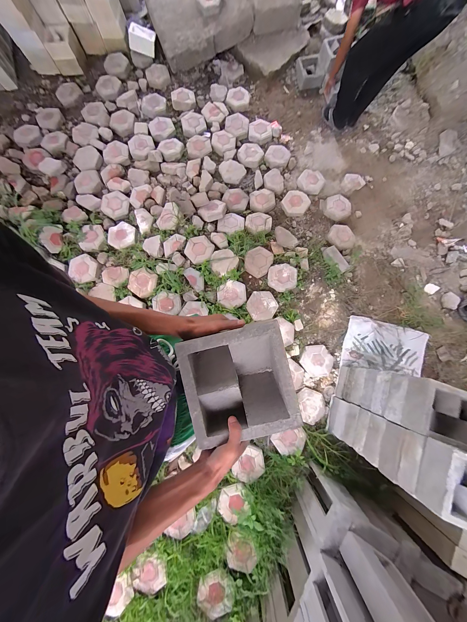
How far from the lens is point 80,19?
5.266 ft

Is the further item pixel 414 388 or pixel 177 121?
pixel 177 121

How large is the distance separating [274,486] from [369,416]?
0.68 metres

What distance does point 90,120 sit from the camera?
1.71m

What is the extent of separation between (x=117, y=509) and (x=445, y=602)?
148.4 cm

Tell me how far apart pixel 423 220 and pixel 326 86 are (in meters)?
1.41

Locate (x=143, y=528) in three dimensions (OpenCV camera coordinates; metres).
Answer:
(-0.139, 0.335, 0.334)

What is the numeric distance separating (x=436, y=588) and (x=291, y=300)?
4.604ft

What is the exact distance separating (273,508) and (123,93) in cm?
310.7

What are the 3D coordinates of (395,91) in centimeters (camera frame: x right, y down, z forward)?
(138.3, -188.6, 185.6)

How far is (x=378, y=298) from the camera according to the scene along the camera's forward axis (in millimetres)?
1500

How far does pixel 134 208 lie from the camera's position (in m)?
1.61

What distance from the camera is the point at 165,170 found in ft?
5.51

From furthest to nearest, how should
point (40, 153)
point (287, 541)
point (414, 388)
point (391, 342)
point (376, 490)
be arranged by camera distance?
point (40, 153) → point (391, 342) → point (376, 490) → point (287, 541) → point (414, 388)

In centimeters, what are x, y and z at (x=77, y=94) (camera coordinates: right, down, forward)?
(-125.1, -173.5, 173.5)

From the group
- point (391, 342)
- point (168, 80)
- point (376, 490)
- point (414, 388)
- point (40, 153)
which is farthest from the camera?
point (168, 80)

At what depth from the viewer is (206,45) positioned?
178.9 centimetres

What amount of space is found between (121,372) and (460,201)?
101.04 inches

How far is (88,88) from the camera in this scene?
5.756 feet

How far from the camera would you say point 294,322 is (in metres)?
1.48

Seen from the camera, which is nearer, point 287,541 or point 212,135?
point 287,541

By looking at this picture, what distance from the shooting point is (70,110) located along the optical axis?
171.9 cm

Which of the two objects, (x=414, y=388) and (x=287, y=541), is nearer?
(x=414, y=388)
